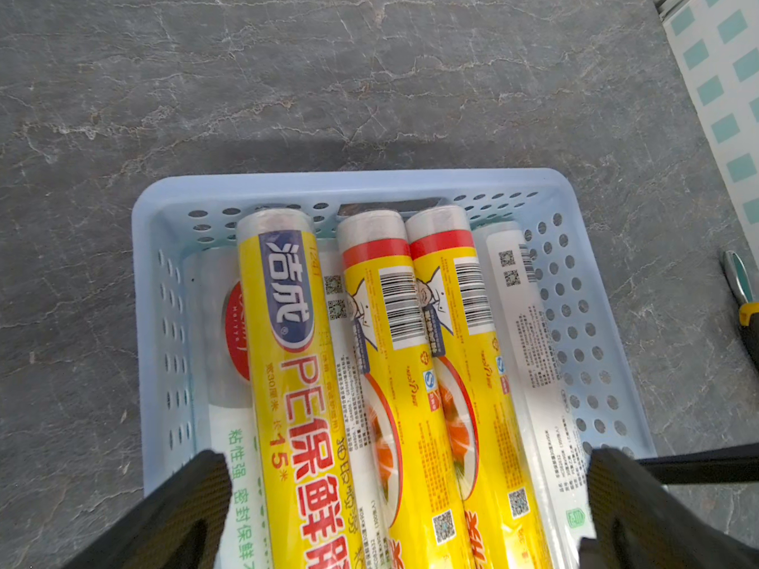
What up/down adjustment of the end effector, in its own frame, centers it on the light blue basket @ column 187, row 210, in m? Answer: 0.03 up
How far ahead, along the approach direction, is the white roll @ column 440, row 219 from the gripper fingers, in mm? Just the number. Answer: 142
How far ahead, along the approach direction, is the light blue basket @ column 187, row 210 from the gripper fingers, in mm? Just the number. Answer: 102
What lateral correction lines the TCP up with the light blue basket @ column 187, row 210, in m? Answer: 0.10 left
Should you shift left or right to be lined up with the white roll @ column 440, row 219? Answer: right
